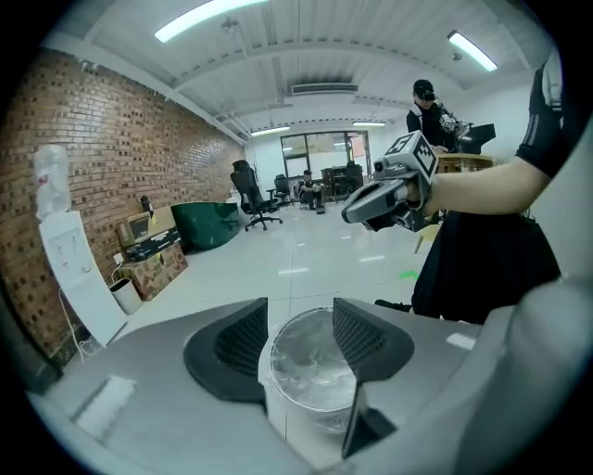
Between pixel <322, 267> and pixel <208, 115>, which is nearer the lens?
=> pixel <322, 267>
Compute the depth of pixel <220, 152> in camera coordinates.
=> 2.974 meters
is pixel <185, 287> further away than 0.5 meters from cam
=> yes
